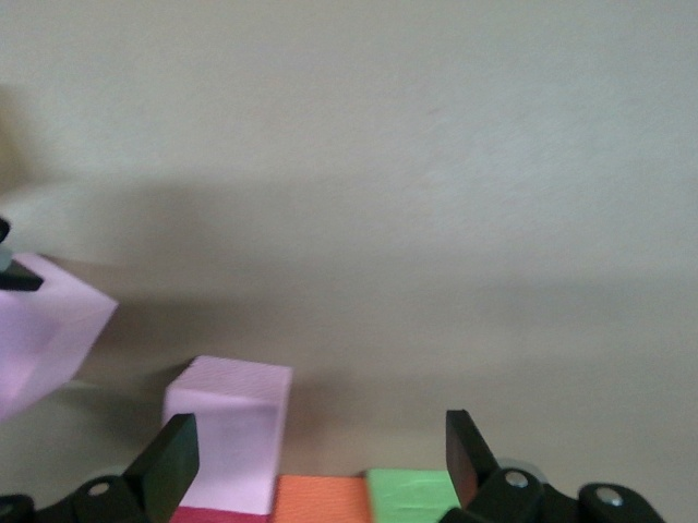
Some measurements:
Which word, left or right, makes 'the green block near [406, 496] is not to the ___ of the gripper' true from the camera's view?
left
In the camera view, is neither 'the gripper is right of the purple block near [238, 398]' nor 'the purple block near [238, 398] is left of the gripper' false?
yes
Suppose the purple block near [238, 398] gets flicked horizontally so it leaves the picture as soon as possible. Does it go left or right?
left
